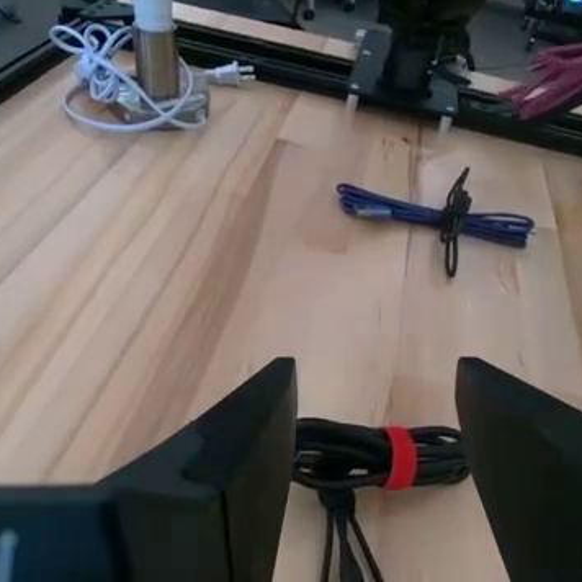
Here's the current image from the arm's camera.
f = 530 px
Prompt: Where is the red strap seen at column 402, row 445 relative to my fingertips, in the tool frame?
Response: right 0.024 m, down 0.104 m, forward 0.122 m

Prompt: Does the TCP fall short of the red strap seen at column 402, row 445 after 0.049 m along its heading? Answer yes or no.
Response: yes

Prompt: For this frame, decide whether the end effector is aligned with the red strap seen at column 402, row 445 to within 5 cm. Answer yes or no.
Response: no

